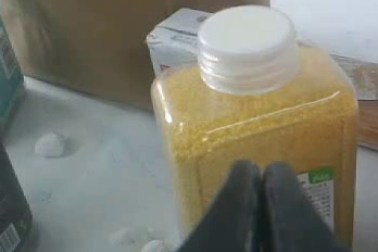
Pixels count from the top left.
Question: Range to the bottle at (x=257, y=120)?
Answer: Approximately 0.21 metres.

